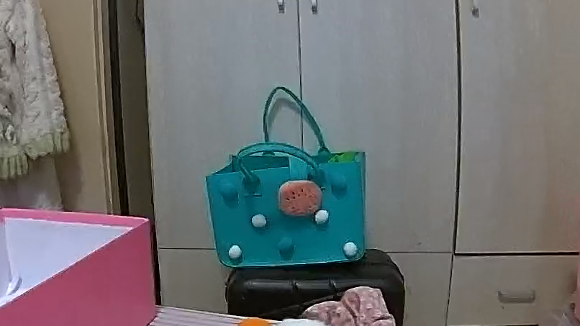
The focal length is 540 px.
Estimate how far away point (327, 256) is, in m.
1.043
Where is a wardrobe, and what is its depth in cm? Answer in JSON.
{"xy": [361, 20], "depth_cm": 106.8}
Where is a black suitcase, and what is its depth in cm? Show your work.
Position in the image: (314, 286)
Opposite edges: (228, 275), (405, 291)
Apparent size = sqrt((405 - 228)^2 + (291 - 275)^2) = 178 px
Real size ≈ 34.9 cm
Depth = focal length * real size / apparent size = 540 * 34.9 / 178 = 105.9 cm
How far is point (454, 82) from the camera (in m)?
1.067
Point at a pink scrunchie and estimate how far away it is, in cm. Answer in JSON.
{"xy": [355, 311], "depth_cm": 47.1}
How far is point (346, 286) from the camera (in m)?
1.003
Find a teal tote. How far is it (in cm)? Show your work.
Position in the image: (282, 213)
Opposite edges: (207, 179), (364, 173)
Apparent size = sqrt((364 - 207)^2 + (179 - 173)^2) = 157 px
Real size ≈ 30.0 cm
Depth = focal length * real size / apparent size = 540 * 30.0 / 157 = 103.2 cm
